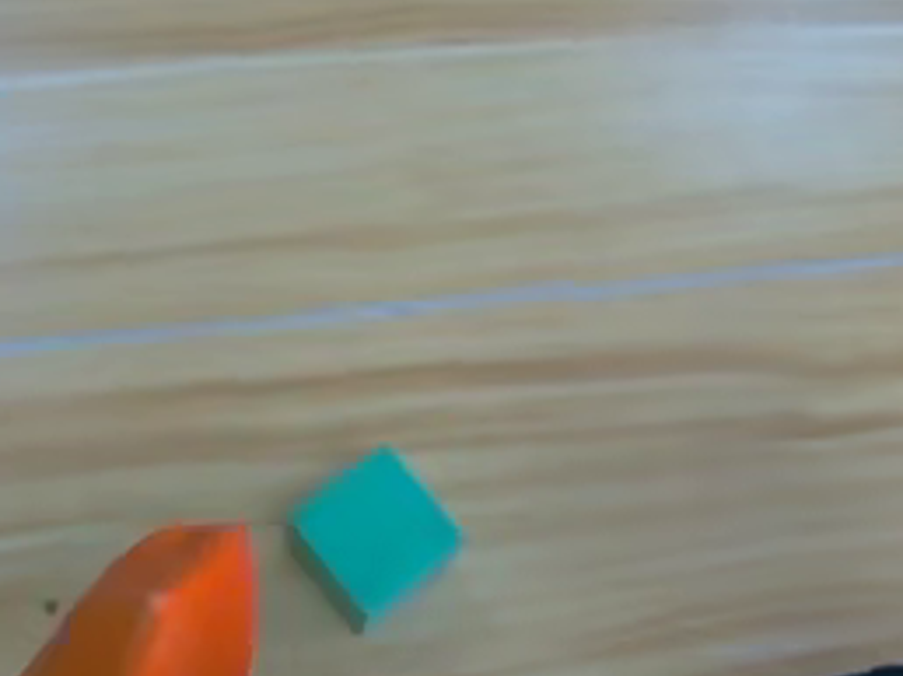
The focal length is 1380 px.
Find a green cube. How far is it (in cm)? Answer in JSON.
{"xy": [376, 530], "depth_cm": 43.0}
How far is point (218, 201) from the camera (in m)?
0.487
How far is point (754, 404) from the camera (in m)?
0.509
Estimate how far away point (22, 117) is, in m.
0.480
